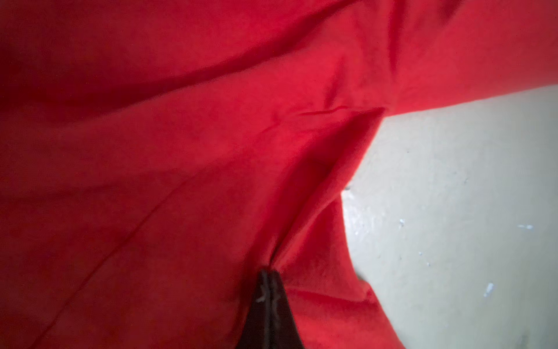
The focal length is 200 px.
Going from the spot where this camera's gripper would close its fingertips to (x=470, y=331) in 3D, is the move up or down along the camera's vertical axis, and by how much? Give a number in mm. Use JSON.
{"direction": "down", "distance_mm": 54}

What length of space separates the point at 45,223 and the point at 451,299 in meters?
0.22

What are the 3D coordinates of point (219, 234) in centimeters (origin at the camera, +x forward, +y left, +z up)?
(8.5, 2.2, -2.7)

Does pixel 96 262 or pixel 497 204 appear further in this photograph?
pixel 497 204

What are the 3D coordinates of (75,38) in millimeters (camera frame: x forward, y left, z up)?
(68, 68, 43)

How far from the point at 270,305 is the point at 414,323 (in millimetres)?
113

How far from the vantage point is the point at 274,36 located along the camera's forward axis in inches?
3.09

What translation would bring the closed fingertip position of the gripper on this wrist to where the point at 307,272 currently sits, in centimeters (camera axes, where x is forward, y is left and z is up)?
(0.1, -1.9, 0.4)

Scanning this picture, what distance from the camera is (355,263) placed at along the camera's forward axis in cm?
10.6

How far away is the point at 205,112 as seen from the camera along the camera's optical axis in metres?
0.08

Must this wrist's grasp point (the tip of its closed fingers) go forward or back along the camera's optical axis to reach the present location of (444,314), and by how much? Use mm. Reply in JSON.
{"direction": "forward", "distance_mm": 33}

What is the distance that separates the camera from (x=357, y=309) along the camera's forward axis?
10.6 centimetres

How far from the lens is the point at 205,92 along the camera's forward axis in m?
0.07

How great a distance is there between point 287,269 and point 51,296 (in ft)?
0.31

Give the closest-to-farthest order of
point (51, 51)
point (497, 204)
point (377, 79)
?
point (51, 51) < point (377, 79) < point (497, 204)

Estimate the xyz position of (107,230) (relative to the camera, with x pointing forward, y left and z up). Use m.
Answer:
(0.079, 0.066, -0.023)

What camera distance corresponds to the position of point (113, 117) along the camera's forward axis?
7.1 centimetres

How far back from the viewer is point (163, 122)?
0.244ft

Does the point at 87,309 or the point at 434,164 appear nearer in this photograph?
the point at 87,309

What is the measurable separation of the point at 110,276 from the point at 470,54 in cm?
19.7

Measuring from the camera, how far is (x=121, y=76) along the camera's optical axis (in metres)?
0.07

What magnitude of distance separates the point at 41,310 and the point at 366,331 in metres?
0.15

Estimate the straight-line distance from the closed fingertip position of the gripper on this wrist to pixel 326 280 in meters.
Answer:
0.03

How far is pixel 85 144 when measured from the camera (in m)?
0.07

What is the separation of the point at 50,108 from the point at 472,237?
0.22m

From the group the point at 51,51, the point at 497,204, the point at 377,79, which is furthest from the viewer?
the point at 497,204
